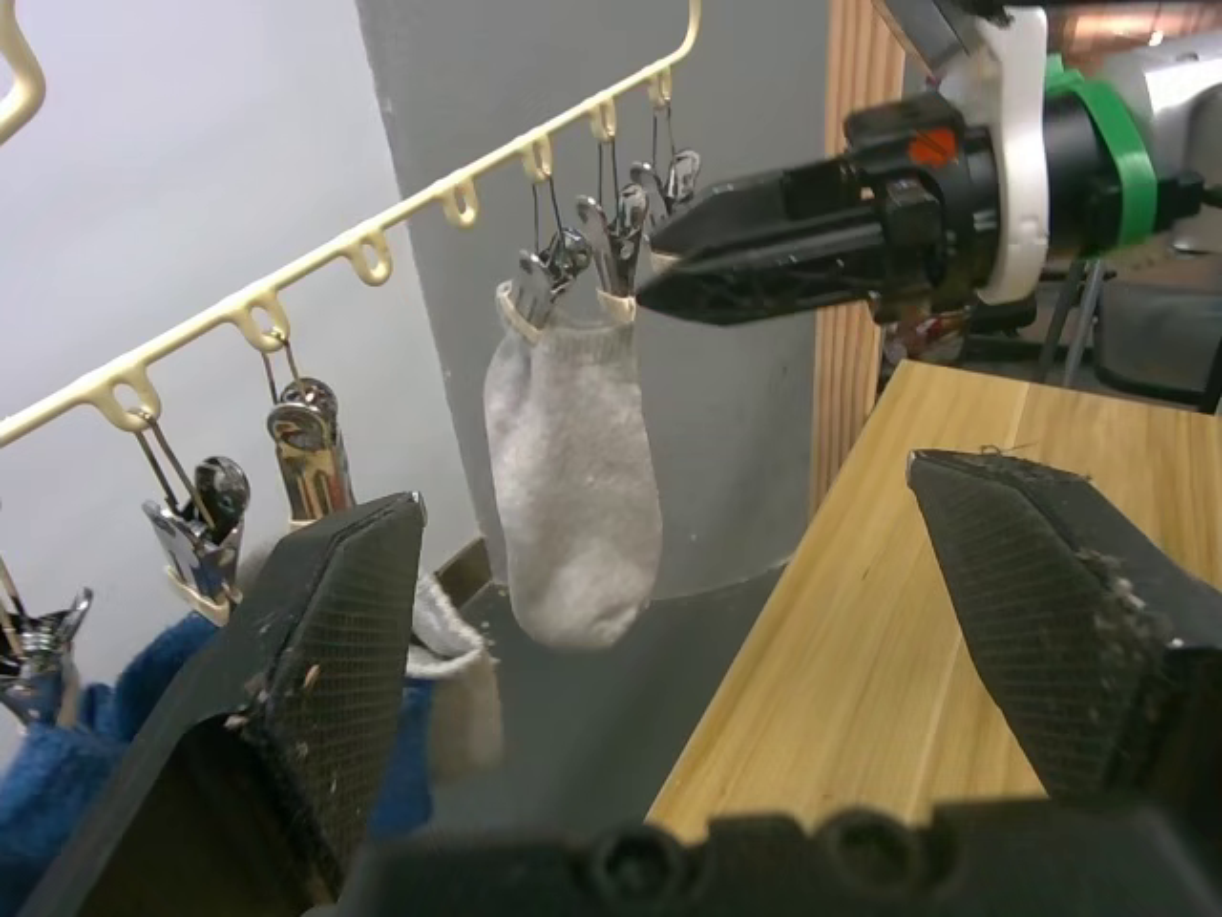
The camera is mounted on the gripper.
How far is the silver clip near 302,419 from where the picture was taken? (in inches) around 7 inches
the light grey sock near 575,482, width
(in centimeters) around 6 centimeters
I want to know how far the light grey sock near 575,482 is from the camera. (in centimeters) around 31 centimeters
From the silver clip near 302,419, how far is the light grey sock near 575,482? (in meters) around 0.14 meters
